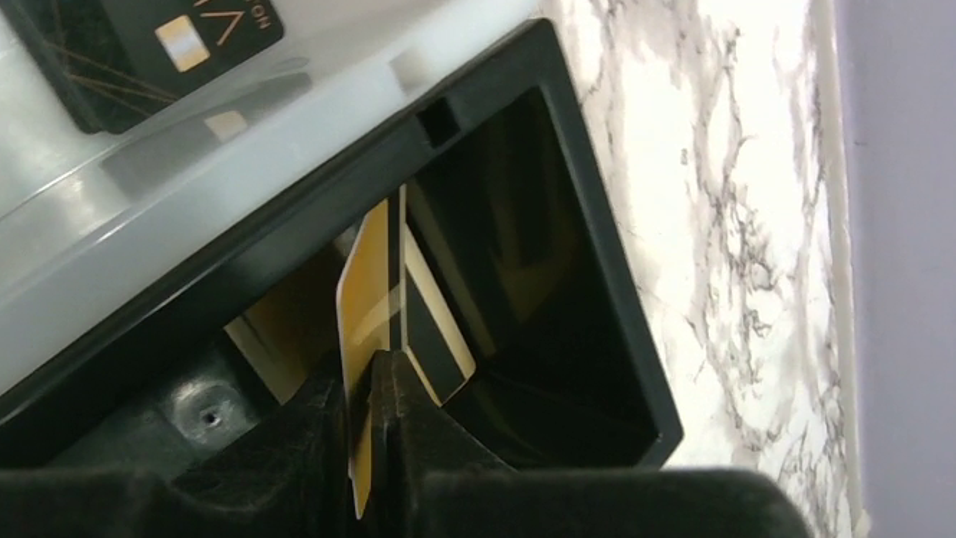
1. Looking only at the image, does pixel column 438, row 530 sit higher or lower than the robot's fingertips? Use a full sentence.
Pixel column 438, row 530 is lower in the image.
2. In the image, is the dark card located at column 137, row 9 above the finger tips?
Yes.
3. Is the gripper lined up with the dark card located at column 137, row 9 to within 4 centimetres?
no
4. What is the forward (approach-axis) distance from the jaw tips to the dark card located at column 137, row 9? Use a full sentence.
For the fingertips to be even with the dark card located at column 137, row 9, the arm must advance 5.9 centimetres.
